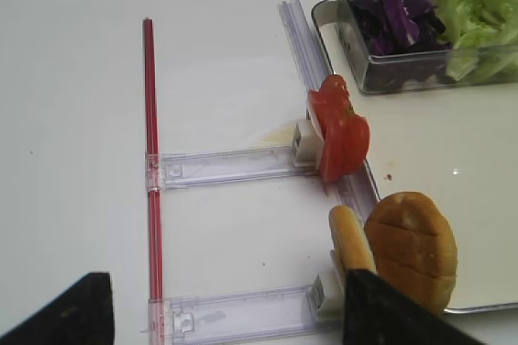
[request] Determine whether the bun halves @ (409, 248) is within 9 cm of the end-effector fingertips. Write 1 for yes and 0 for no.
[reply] 0
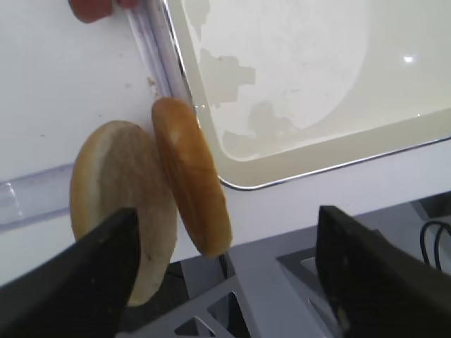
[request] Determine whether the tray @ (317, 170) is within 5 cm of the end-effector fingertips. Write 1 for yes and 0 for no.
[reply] 0
